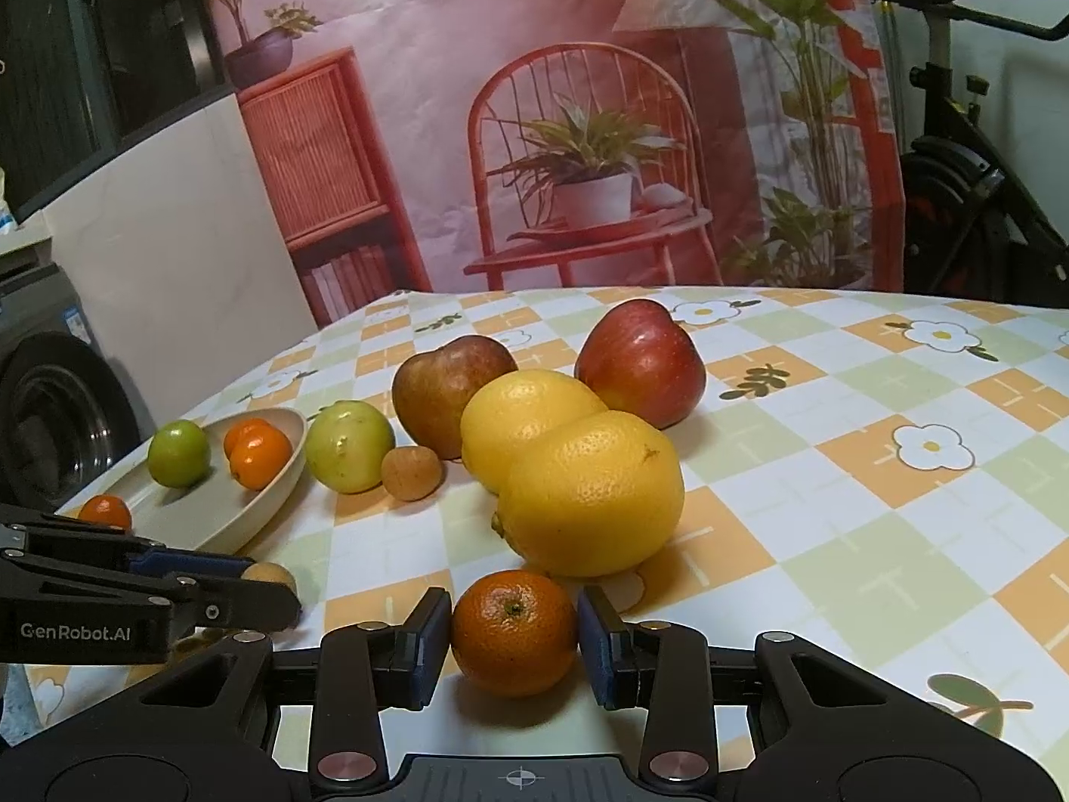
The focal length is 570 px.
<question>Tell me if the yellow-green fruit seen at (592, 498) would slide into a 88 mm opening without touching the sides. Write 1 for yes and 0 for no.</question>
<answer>1</answer>
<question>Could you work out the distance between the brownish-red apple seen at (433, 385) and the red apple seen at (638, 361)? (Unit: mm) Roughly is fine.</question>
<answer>~96 mm</answer>
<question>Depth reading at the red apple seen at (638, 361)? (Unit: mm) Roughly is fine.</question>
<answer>~236 mm</answer>
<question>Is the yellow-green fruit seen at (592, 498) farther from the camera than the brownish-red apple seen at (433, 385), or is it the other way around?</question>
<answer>The brownish-red apple</answer>
